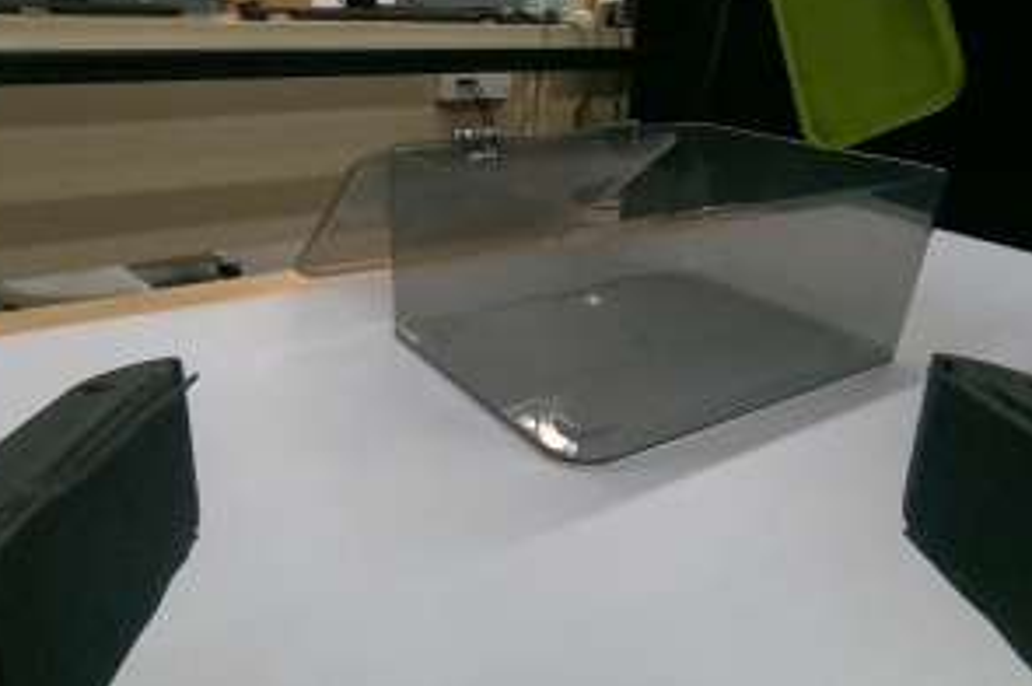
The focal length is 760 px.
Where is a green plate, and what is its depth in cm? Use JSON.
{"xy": [858, 26], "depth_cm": 36.9}
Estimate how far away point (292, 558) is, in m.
0.243
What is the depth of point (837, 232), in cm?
32.3
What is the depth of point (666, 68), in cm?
152.7
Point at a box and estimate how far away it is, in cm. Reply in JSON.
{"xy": [669, 323], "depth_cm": 28.7}
